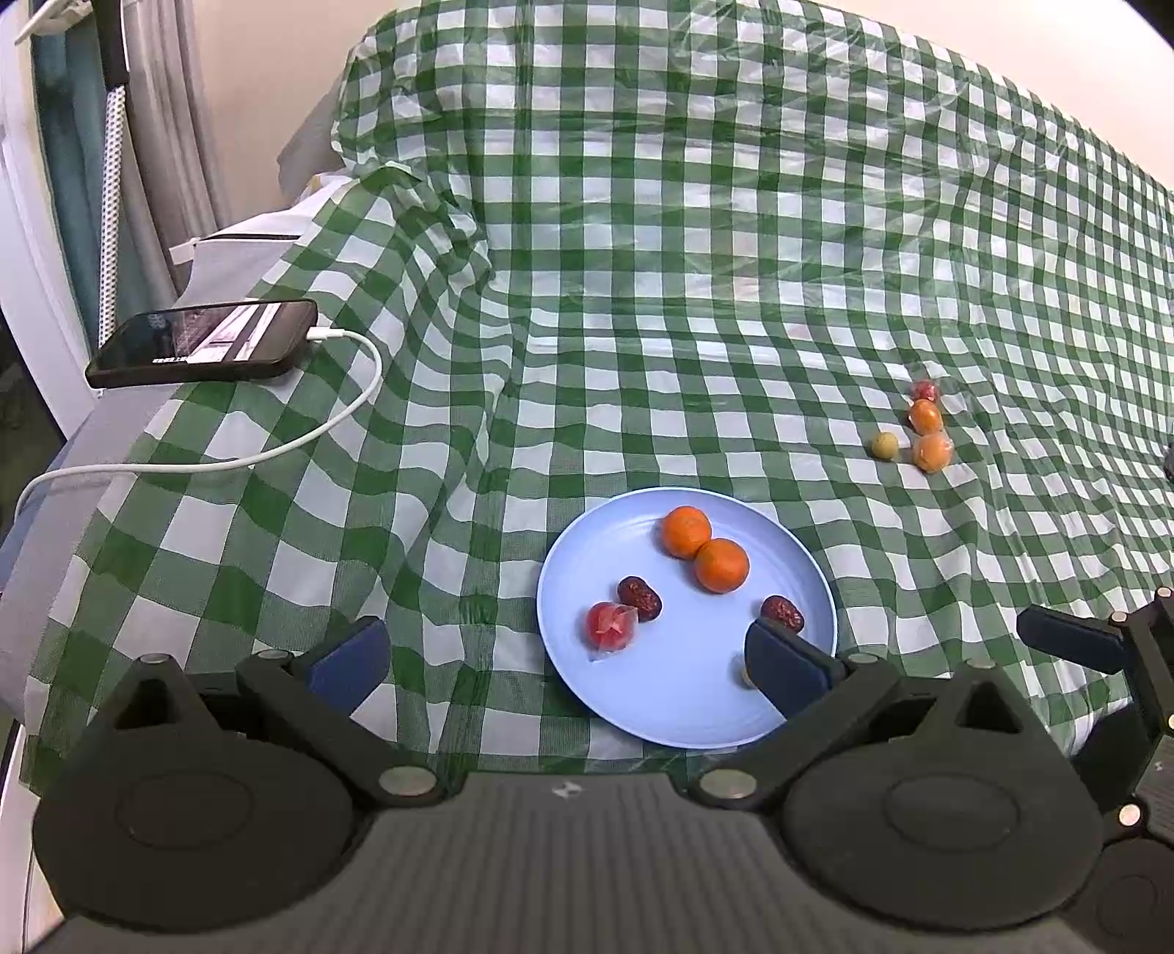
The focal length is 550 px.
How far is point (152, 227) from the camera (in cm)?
57.4
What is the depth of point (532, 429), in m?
0.476
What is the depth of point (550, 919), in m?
0.038
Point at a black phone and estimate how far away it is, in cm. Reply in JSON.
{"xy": [202, 341], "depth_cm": 27.3}
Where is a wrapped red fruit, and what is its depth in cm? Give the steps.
Pixel: (609, 625)
Opposite edges: (583, 627), (635, 627)
Span in pixels = 635 − 583 = 52 px
Physical span ≈ 3.2 cm
Depth = focal length × physical span ÷ span in pixels = 550 × 3.2 ÷ 52 = 33.8 cm
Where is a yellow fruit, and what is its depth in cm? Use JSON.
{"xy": [885, 447], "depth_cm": 46.6}
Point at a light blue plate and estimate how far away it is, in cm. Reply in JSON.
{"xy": [660, 705], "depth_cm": 31.0}
